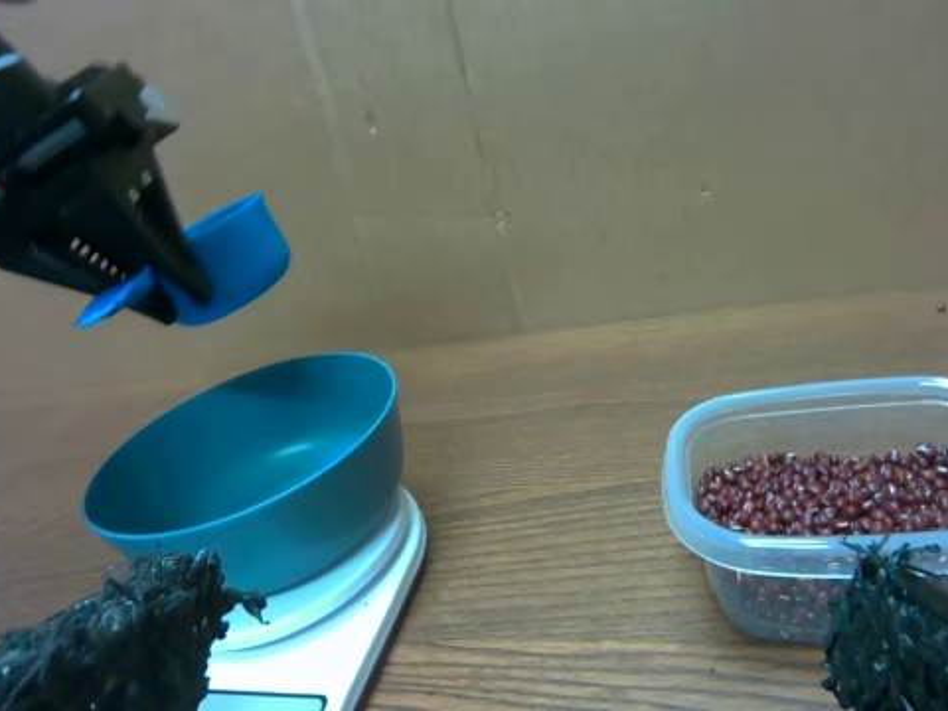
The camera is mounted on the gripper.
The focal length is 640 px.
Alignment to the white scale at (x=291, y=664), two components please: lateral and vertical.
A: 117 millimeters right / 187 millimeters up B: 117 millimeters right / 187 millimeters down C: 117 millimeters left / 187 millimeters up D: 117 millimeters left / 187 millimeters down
D
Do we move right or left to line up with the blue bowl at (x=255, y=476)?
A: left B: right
A
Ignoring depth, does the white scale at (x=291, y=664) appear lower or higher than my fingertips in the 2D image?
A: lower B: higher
A
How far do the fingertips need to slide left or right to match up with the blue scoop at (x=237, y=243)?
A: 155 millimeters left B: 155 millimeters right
A
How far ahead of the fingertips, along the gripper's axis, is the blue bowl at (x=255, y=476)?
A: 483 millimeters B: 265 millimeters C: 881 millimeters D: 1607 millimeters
B
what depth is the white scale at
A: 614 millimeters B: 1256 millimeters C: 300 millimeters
C
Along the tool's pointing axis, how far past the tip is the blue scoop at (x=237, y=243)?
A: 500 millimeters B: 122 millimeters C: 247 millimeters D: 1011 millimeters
C
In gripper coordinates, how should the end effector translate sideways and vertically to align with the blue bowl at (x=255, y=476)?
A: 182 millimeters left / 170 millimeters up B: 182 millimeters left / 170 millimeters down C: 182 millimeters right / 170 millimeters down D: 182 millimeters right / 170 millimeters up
B
